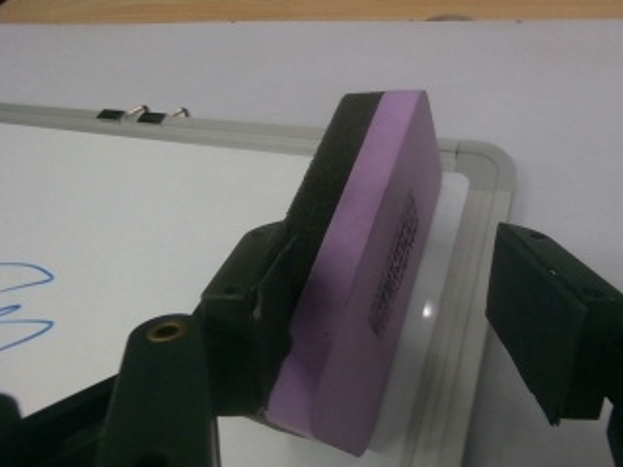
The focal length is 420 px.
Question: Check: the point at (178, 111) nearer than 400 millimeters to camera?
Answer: Yep

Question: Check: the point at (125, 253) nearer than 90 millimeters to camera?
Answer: Nope

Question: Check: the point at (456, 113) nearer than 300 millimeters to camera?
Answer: Yep

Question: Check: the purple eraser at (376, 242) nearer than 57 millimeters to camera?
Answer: Nope

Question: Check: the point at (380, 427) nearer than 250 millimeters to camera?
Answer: Yep

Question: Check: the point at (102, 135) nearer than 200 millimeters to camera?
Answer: Nope

